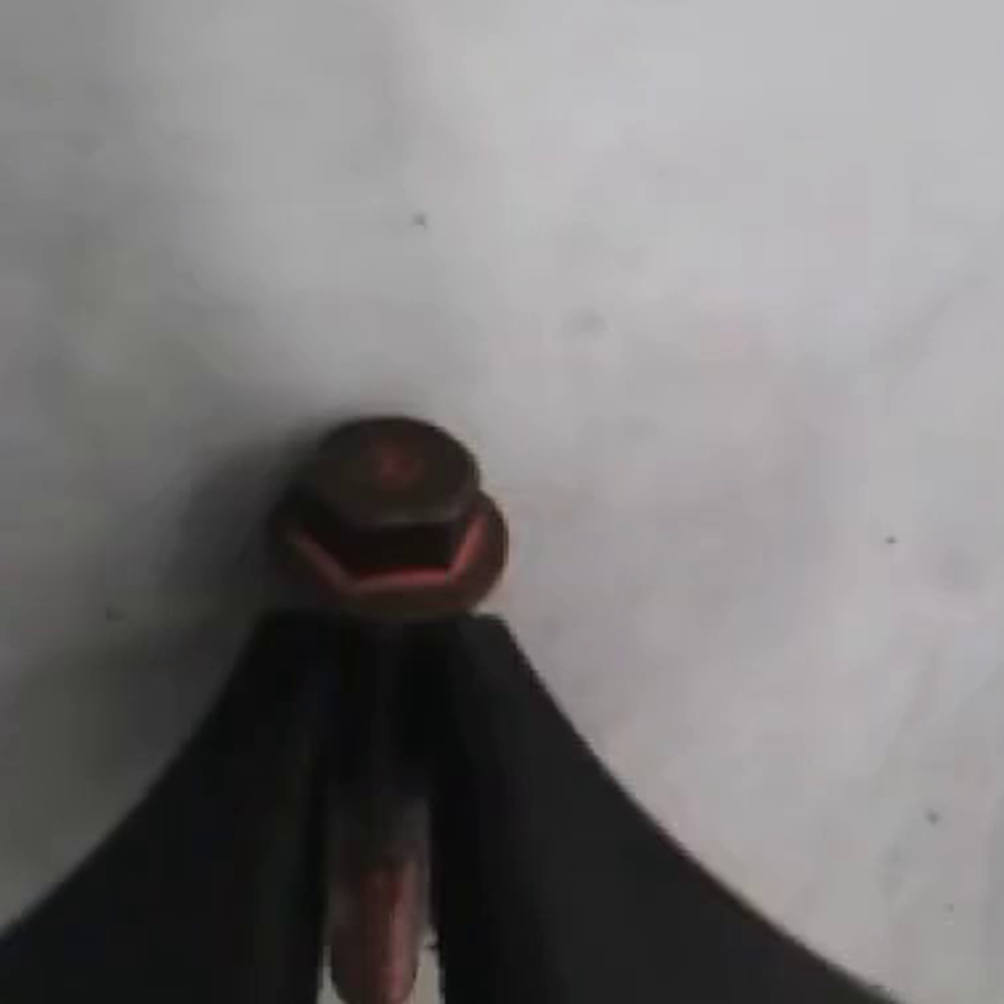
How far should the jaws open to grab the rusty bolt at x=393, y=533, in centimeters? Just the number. 1.8
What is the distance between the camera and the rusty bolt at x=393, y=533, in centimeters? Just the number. 10.0
